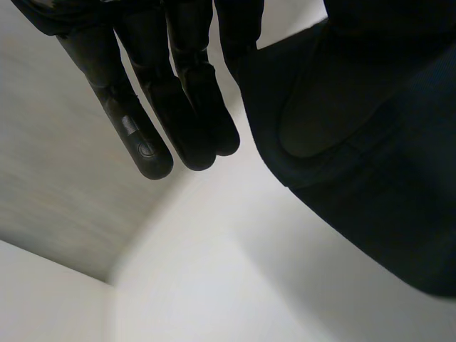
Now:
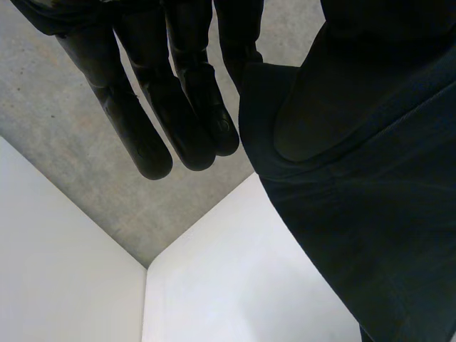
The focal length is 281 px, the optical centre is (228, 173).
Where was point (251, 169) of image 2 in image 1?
hidden
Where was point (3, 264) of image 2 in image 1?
out of view
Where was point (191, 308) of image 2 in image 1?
out of view
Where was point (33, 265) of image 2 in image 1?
out of view
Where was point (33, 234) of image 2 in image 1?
out of view
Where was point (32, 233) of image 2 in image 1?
out of view
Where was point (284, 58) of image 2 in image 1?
out of view
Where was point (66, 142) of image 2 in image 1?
out of view
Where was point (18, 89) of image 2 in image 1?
out of view
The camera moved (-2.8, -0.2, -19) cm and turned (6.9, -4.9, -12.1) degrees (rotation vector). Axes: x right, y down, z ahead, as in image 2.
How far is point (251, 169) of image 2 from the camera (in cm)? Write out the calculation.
Match in image 1: hidden, so can't triangulate
Estimated depth ≈ 85.8 cm
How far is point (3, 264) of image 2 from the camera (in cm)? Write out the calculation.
Match in image 1: out of view, so can't triangulate
Estimated depth ≈ 44.7 cm
